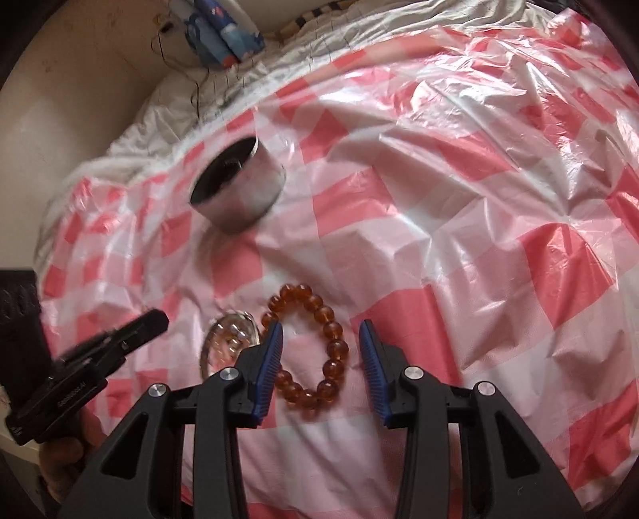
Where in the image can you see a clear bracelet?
[230, 339]

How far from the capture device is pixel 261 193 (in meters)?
0.22

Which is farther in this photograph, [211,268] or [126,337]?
[211,268]

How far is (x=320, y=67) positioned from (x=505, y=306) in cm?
43.1

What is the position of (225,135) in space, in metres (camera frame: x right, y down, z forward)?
(-0.172, -0.239, 0.372)

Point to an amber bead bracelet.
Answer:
(316,351)

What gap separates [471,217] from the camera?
120mm

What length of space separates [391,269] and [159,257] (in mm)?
304

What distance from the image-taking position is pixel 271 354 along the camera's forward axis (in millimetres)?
96

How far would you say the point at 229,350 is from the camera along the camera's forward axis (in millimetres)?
167

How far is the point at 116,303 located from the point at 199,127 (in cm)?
55.7

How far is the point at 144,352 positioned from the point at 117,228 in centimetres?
28.3

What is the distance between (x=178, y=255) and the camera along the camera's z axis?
0.28 meters

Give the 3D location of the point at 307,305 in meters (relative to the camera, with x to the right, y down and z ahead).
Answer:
(-0.008, 0.022, 0.146)

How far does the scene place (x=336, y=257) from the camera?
153mm

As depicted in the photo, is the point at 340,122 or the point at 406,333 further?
the point at 340,122

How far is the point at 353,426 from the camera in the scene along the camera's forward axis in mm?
102

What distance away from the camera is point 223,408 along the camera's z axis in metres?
0.06

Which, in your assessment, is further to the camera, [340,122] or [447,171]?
[340,122]
